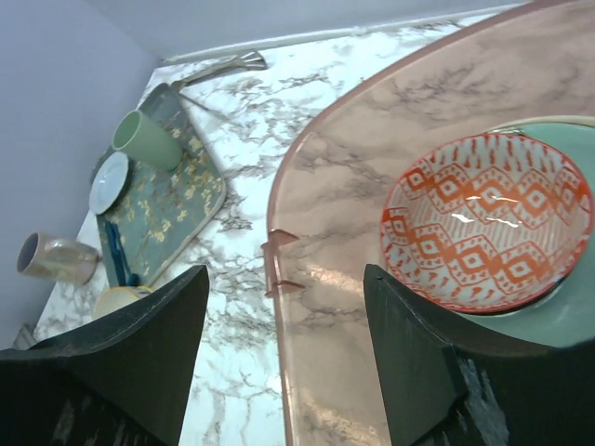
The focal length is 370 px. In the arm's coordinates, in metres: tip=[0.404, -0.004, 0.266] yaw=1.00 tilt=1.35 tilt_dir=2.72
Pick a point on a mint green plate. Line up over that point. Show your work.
Mint green plate: pixel (561, 321)
Going straight down, the gripper lands at: (442, 340)
Gap right in the picture ≈ 0.094 m
Gap up in the picture ≈ -0.002 m
Picture right, in the arm's axes = (cos(yaw), sin(yaw)) = (cos(1.00), sin(1.00)) = (0.540, 0.841)
Picture up, in the arm's axes = (-sin(yaw), cos(yaw)) = (-0.841, 0.540)
Move = gap right × picture right + gap up × picture up = 0.094 × (0.540, 0.841) + (-0.002) × (-0.841, 0.540) = (0.052, 0.078) m
Target = tip + move = (0.404, -0.004) + (0.052, 0.078) = (0.456, 0.074) m
Length of the move = √(0.052² + 0.078²) = 0.094 m
Already lined up (within 0.02 m)? 0.094 ≥ 0.02, so no
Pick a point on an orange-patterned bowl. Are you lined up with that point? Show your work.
Orange-patterned bowl: pixel (486, 223)
Going straight down, the gripper lands at: (442, 340)
Gap right in the picture ≈ 0.068 m
Gap up in the picture ≈ 0.055 m
Picture right, in the arm's axes = (cos(yaw), sin(yaw)) = (cos(1.00), sin(1.00)) = (0.540, 0.841)
Picture up, in the arm's axes = (-sin(yaw), cos(yaw)) = (-0.841, 0.540)
Move = gap right × picture right + gap up × picture up = 0.068 × (0.540, 0.841) + 0.055 × (-0.841, 0.540) = (-0.010, 0.087) m
Target = tip + move = (0.404, -0.004) + (-0.010, 0.087) = (0.394, 0.083) m
Length of the move = √((-0.010)² + 0.087²) = 0.088 m
Lined up (within 0.02 m)? 0.088 ≥ 0.02, so no
